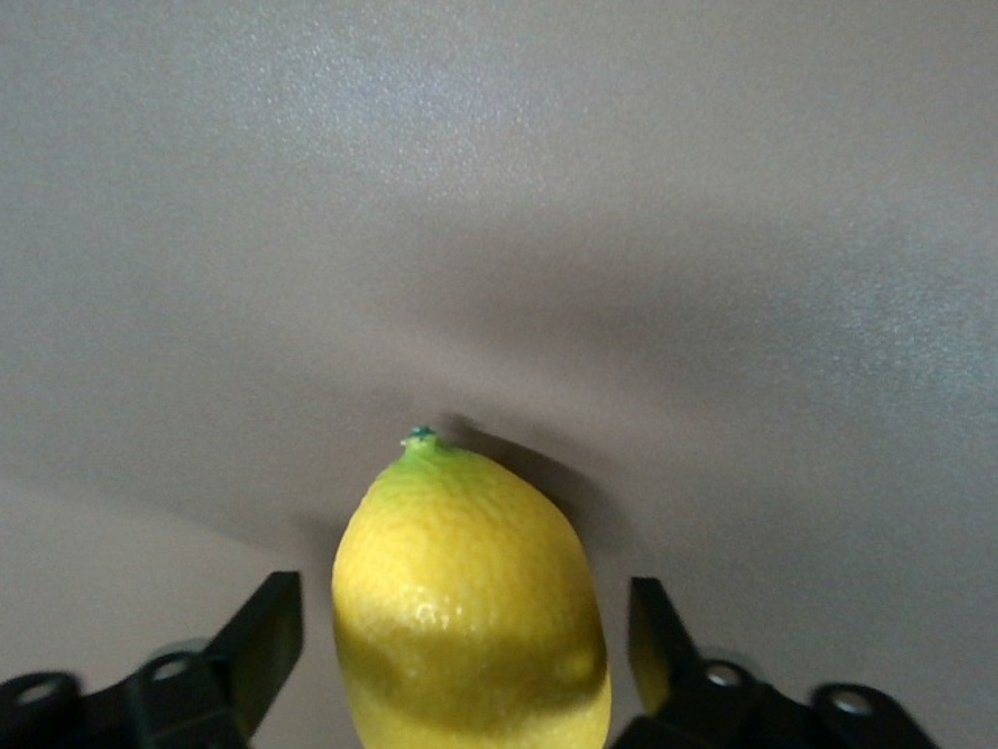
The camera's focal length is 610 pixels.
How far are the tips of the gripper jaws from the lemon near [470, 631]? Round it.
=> roughly 0.05 metres
